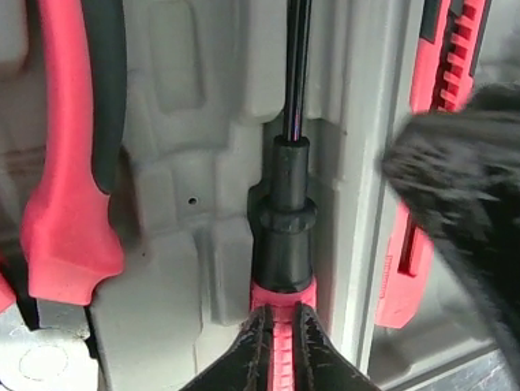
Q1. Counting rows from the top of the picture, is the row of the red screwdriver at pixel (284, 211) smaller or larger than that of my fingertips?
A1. The row number is smaller for the red screwdriver at pixel (284, 211).

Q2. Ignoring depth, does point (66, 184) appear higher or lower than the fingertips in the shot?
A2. In the shot, point (66, 184) appears higher than the fingertips.

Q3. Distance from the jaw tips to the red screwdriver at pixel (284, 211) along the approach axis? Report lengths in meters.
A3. 0.014 meters from the fingertips.

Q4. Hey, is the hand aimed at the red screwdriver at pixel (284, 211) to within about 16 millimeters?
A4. nope

